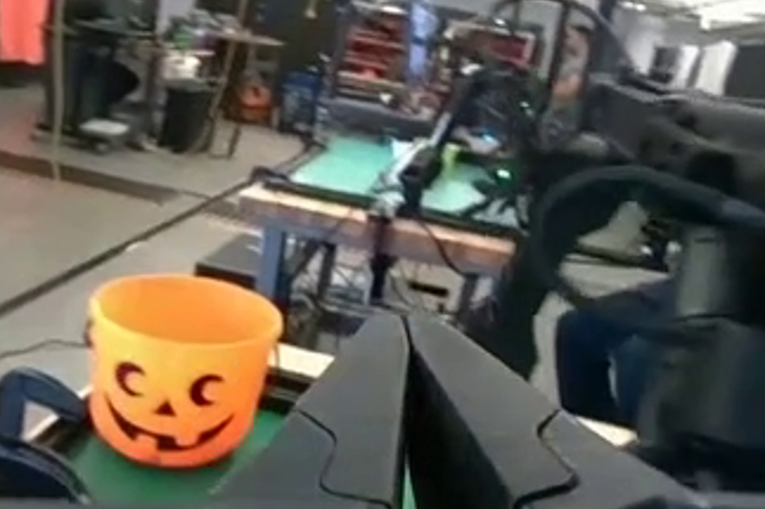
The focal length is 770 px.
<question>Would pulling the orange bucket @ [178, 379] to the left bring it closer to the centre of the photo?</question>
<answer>no</answer>
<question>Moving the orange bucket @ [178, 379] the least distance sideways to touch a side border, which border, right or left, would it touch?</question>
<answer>left</answer>
